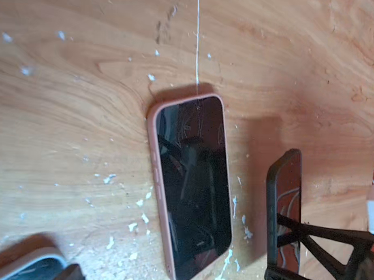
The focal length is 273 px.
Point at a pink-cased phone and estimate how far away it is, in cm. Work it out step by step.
Pixel: (191, 183)
Opposite edges: (183, 94), (197, 275)
Size in the image = sqrt((197 - 183)^2 + (275 - 94)^2) = 182 px
True size ≈ 15.3 cm
Distance = focal length * true size / size in the image = 273 * 15.3 / 182 = 23.0 cm
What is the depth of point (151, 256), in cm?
22.2
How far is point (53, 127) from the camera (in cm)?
16.5
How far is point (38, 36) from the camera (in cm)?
15.6
